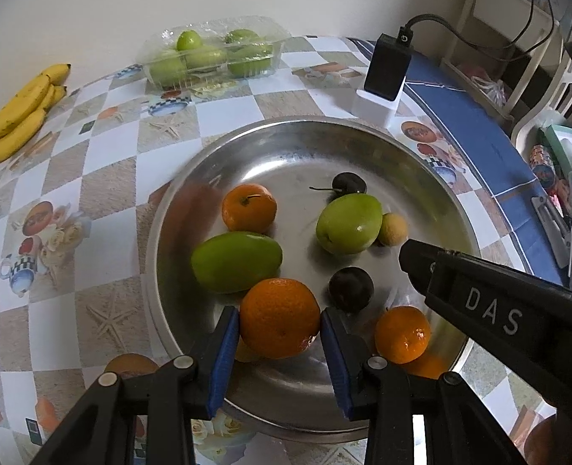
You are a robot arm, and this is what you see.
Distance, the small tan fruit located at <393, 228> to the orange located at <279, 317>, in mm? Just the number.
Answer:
113
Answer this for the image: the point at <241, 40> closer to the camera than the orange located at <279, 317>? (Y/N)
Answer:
N
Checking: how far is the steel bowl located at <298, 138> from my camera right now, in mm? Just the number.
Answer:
211
